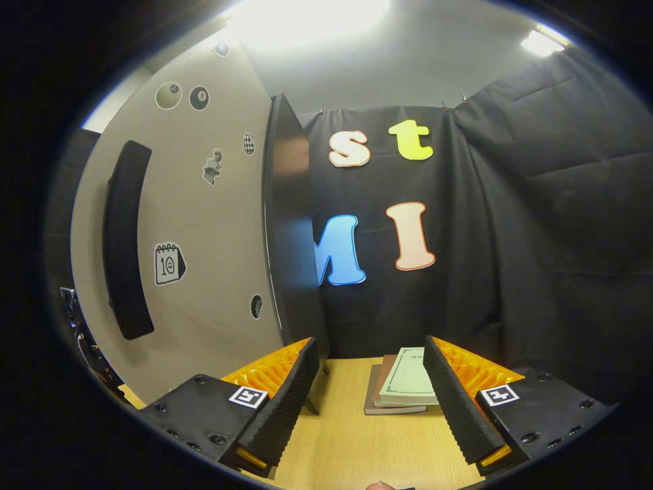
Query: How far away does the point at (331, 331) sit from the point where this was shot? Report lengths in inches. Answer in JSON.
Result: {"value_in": 33.2}
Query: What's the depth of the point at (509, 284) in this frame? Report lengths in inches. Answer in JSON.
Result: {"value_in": 21.7}
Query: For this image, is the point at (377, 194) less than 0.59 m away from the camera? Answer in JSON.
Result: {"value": false}
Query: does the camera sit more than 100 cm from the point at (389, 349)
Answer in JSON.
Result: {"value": false}
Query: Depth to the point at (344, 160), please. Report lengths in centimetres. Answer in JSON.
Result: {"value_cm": 90.8}
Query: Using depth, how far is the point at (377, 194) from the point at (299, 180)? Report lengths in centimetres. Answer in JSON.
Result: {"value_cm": 38.9}
